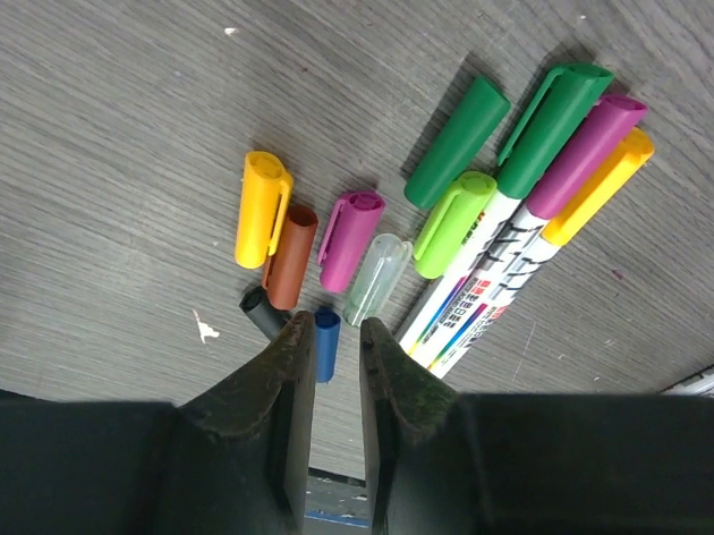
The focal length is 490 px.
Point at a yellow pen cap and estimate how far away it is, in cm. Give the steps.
Location: (268, 183)
Edge pixels: (240, 208), (284, 213)
Span in the image = sqrt((284 - 240)**2 + (213 - 208)**2) = 44 px
Actual span ~ 1.3 cm
Distance = focal length * actual span / span in the image = 490 * 1.3 / 44 = 14.5 cm
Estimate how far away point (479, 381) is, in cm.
25.0
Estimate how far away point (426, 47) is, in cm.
12.6
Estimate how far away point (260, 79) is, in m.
0.13
